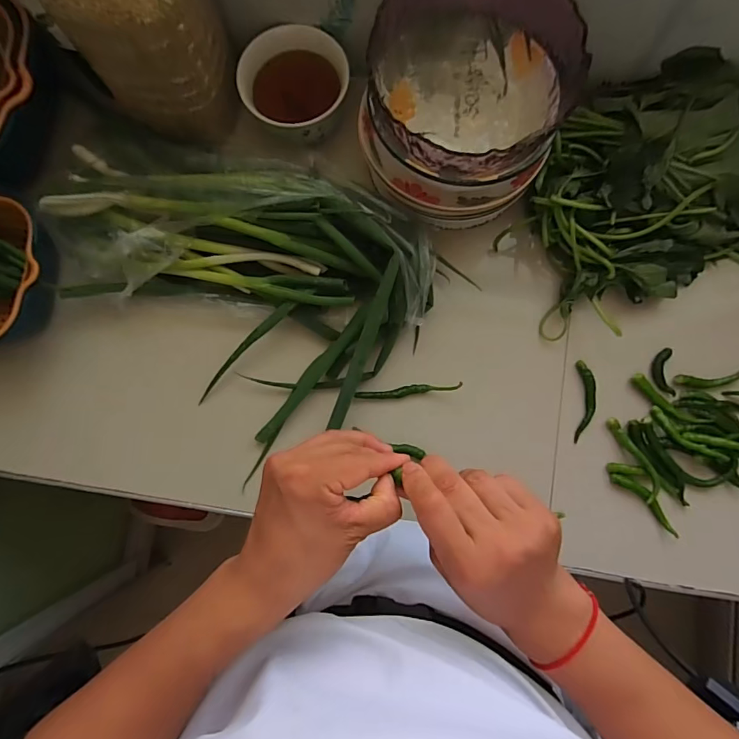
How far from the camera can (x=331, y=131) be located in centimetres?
52.4

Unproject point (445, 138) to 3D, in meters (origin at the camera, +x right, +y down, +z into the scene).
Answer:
(0.080, -0.243, 0.467)

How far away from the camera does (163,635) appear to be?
256 millimetres

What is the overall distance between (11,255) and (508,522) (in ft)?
1.917

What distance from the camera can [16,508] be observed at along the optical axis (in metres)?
0.689

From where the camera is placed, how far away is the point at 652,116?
46.2 cm

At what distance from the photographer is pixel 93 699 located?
255 millimetres

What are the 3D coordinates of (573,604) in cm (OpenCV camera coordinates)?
(12.3, 14.1, 27.2)

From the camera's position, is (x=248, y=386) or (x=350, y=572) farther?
(x=248, y=386)

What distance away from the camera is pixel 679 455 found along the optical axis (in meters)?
0.496

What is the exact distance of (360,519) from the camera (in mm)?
259

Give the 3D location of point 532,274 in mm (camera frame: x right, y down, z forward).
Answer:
(209, -122, 572)

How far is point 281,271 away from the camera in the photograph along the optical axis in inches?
20.12

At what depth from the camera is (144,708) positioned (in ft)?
0.789

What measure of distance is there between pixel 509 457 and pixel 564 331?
15.7 cm

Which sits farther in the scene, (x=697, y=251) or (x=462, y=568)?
(x=697, y=251)

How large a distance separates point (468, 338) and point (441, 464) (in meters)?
0.281

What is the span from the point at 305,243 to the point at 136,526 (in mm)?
892

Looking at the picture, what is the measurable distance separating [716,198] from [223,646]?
24.32 inches

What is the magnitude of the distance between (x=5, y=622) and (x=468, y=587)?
2.718 ft

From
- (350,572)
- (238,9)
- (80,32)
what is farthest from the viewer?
(238,9)

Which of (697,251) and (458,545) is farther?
(697,251)

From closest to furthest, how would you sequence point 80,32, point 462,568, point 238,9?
1. point 462,568
2. point 80,32
3. point 238,9
